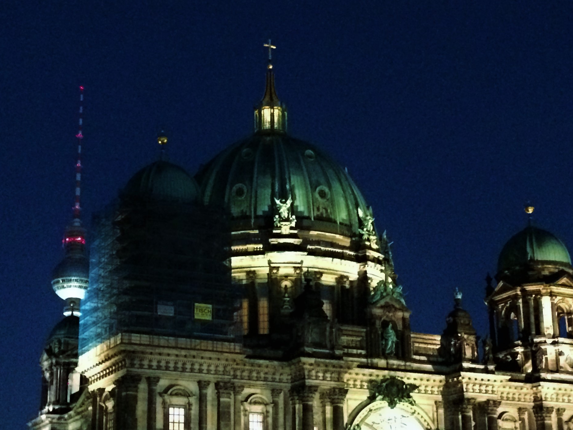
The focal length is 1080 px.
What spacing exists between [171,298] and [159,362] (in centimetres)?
507

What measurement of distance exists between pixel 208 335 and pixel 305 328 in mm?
7387

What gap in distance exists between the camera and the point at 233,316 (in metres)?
79.7

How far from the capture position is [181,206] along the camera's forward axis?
8004cm

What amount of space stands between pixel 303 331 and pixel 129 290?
13.1 metres

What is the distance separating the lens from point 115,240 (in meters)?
79.2

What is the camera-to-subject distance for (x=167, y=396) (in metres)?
73.3

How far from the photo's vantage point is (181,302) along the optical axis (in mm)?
76363

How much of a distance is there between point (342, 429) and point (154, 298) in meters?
16.4

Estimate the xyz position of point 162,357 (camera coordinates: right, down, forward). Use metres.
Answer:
(-8.42, 9.65, 73.28)

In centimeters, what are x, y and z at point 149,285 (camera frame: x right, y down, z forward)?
(-956, 492, 7550)

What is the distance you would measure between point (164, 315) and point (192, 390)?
5510 mm

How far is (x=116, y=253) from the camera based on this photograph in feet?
256

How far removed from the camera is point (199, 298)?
77.2 meters

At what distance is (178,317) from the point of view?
7570cm

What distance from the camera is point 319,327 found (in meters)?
79.6

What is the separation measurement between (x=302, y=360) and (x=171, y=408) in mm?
10080

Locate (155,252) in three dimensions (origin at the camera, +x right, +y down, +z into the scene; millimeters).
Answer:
(-9269, 2687, 76905)
